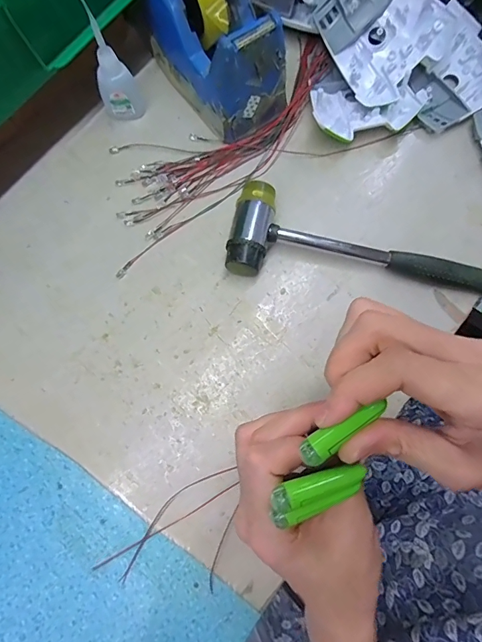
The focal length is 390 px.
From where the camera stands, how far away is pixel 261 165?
371 mm

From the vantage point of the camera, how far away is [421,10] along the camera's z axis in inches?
13.56

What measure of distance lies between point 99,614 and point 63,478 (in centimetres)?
10.2

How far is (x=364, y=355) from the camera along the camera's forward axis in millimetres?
168

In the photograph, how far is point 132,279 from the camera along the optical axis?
1.136 feet

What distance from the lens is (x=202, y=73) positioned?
1.104 feet

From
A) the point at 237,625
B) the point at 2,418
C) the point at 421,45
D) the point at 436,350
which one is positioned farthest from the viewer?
the point at 421,45

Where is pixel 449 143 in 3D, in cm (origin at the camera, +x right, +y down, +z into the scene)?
(20.2, -17.2, 37.3)

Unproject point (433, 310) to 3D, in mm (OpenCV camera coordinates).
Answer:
(170, -9, 339)

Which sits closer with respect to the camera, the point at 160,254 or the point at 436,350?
the point at 436,350

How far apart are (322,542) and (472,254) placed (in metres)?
0.289

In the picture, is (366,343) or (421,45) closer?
(366,343)

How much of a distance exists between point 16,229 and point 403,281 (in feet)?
1.154

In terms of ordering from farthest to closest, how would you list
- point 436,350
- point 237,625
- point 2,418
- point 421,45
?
point 421,45 → point 2,418 → point 237,625 → point 436,350

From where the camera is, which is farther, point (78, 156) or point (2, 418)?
point (78, 156)

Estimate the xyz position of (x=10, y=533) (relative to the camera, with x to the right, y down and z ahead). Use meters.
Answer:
(-0.178, 0.164, 0.300)

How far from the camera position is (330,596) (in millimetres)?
196

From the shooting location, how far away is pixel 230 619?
0.286m

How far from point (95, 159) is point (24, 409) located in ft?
0.771

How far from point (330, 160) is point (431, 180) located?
0.096 meters

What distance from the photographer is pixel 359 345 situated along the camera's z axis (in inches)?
6.60

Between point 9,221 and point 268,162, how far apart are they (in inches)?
9.64

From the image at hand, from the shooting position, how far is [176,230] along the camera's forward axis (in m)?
0.356
